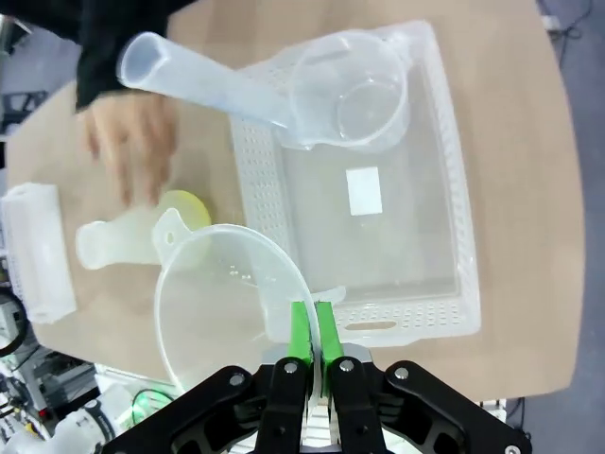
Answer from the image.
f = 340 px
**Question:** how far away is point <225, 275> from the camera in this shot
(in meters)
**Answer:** 0.174 meters.

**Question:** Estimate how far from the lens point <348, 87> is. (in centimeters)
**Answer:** 36.2 centimeters.

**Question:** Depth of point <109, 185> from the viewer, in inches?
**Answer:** 20.4 inches.

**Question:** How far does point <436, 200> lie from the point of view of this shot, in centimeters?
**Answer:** 34.6 centimeters.

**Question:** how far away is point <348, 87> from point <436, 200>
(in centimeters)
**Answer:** 15.8 centimeters.

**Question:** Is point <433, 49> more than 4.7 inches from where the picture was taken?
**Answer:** Yes.

